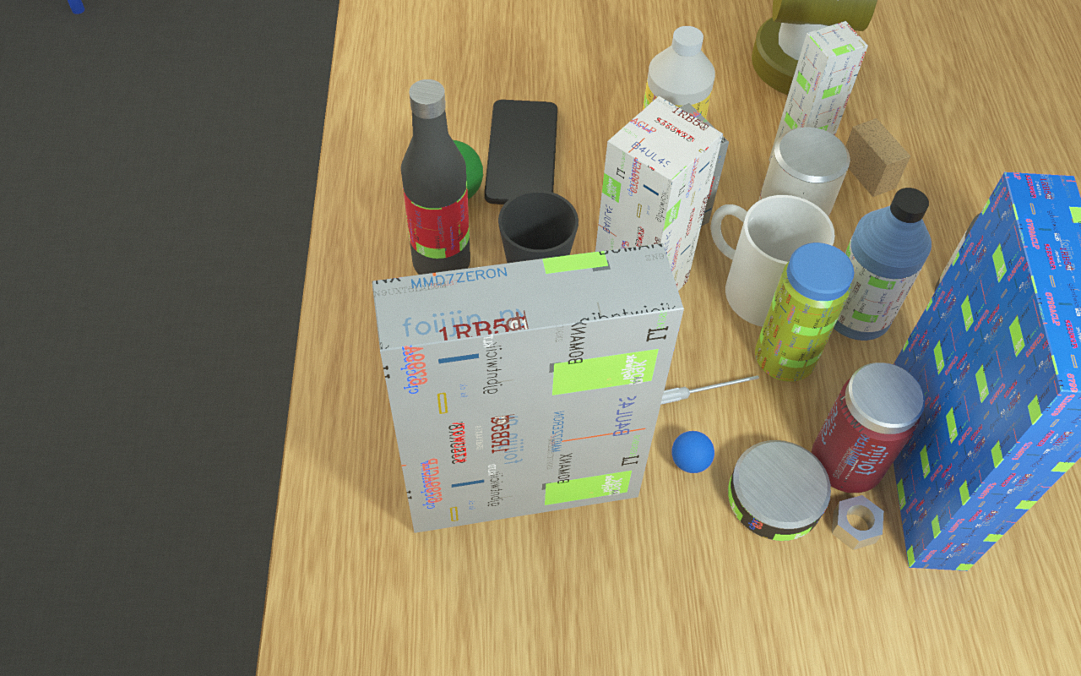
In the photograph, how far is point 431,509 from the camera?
880 millimetres

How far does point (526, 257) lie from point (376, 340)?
171 mm

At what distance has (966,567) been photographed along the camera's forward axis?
90.0 centimetres

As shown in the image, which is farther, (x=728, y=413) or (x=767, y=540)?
(x=728, y=413)

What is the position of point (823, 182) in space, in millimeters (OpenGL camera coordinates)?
(274, 150, -1011)

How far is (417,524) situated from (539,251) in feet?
0.90

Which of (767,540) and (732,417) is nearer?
(767,540)

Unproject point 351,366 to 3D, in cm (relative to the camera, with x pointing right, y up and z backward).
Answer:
(-18.1, -2.7, -100.6)

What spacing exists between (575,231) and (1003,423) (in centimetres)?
42.1

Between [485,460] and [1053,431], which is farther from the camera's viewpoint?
[485,460]

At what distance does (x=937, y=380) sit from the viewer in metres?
0.87

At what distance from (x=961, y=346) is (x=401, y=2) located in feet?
2.67

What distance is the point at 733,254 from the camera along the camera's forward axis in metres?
1.06

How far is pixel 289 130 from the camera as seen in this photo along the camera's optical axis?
7.330ft

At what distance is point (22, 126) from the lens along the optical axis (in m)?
2.22

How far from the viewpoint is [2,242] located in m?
2.05

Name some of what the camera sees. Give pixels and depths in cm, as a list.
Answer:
- jar (868,426): 85.1 cm
- phone (520,149): 115.7 cm

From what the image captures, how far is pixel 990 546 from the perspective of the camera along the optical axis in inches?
33.86
